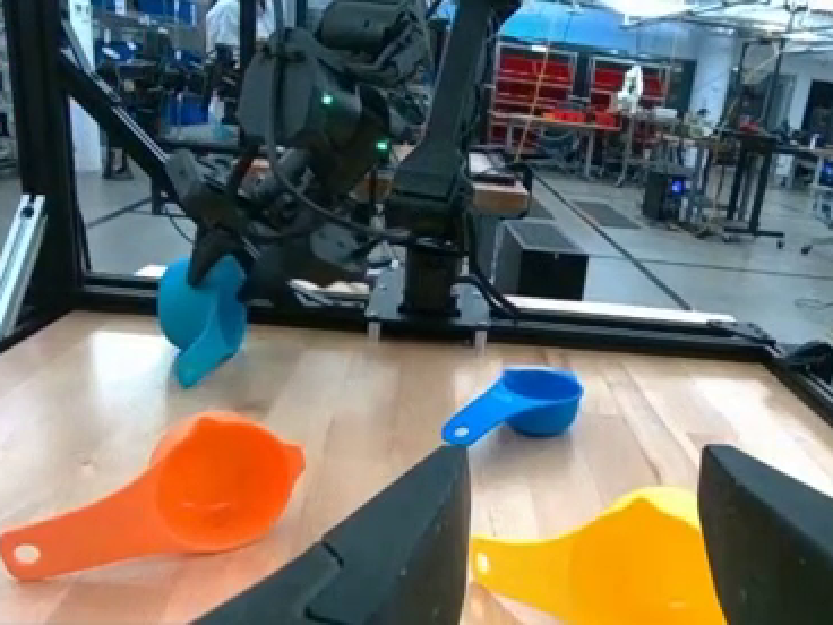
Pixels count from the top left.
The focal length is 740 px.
The handle near (x=107, y=533) and the yellow cup near (x=616, y=578): which one is closer to the gripper's fingertips?
Answer: yellow cup
Judging by the photo, are the gripper fingertips left of the orange measuring cup near (x=209, y=494) or right of it?
Answer: right
